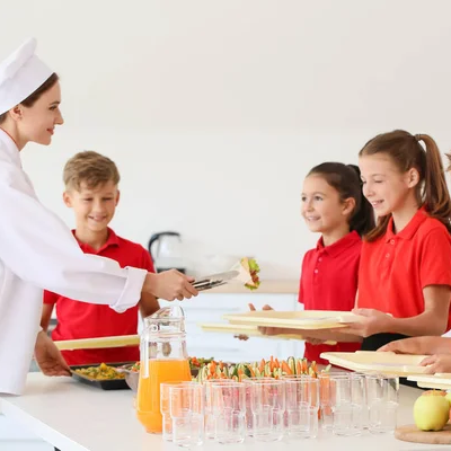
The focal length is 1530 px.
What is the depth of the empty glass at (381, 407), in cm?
306.0
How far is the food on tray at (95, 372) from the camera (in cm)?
391.3
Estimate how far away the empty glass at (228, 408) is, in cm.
295.7
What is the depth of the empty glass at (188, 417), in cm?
294.5
